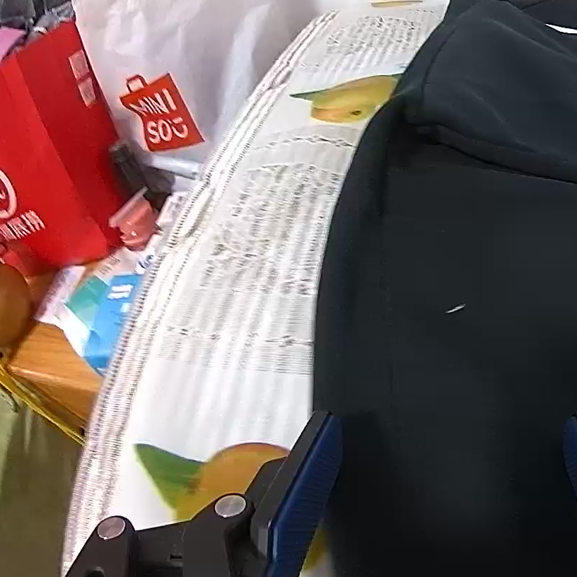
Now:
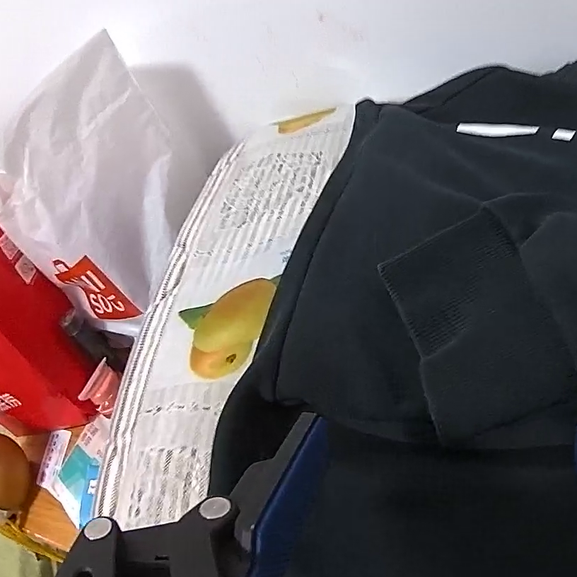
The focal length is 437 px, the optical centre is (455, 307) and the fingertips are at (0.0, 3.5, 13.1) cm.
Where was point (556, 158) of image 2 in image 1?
out of view
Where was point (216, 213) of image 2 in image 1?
[321, 45]
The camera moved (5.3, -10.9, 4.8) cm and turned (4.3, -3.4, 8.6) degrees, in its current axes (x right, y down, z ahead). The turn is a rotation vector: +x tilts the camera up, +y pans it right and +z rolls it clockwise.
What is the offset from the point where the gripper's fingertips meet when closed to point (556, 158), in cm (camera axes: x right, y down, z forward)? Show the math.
In image 1: out of view, so can't triangulate
Depth by eye: about 25.3 cm
Right of the camera: about 6.3 cm
Down from the camera: about -9.2 cm
From the fingertips = (right, down, depth) - fingertips = (6.3, -9.2, 25.3) - (0.0, 3.5, 13.1) = (6.3, -12.7, 12.2) cm
Between the fingers? no
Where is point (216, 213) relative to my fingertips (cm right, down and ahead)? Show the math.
In image 1: (321, 45)
Lens distortion: large, but it has little effect on this depth
Corrected for the turn = (321, 45) rotated by (-4.3, 3.4, -8.6) degrees = (320, 111)
Parallax in x = 320 - 216 = 104 px
Pixels from centre = 320 - 455 = -135 px
Depth = (focal length * move right - pixels from centre * move ahead) / parallax = (437 * 5.3 - (-135) * 4.8) / 104 = (2316.1 - (-648)) / 104 = 2964.1 / 104 = 28.5 cm
Right of the camera: about -17.7 cm
Down from the camera: about -7.0 cm
From the fingertips = (right, down, depth) - fingertips = (-17.7, -7.0, 28.5) - (0.0, 3.5, 13.1) = (-17.7, -10.5, 15.4) cm
Between the fingers? no
